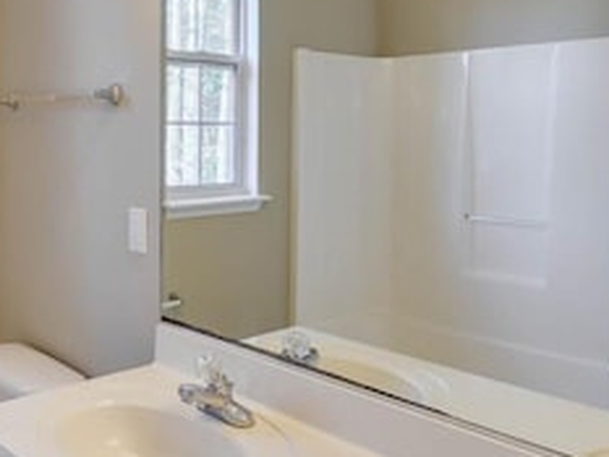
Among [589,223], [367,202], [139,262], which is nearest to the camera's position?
[589,223]

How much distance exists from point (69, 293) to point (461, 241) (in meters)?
1.21

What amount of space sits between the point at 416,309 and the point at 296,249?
30 cm

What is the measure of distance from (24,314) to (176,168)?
2.95ft

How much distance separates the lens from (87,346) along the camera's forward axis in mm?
1981

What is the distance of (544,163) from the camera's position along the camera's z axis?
4.02 feet

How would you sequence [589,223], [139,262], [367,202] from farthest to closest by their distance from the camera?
[139,262] → [367,202] → [589,223]

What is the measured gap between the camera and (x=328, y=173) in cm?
150

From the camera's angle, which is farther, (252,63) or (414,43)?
(252,63)

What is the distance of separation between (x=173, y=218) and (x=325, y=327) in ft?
1.57

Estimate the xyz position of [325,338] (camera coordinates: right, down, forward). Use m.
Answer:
(0.02, 0.21, 1.48)

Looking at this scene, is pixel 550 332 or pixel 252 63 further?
pixel 252 63

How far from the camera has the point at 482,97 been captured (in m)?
1.28

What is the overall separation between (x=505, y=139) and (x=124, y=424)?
3.04ft

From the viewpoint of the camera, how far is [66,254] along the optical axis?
2.02 m

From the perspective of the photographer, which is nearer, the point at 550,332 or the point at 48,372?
the point at 550,332

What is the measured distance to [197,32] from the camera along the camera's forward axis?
1.63 meters

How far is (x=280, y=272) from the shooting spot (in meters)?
1.56

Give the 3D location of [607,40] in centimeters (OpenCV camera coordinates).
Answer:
(42, -28, 112)

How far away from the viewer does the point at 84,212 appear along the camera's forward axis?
76.3 inches

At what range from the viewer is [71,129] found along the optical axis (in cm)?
195

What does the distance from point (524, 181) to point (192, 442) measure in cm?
78

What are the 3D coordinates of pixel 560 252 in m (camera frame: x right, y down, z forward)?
(0.38, 0.03, 1.22)
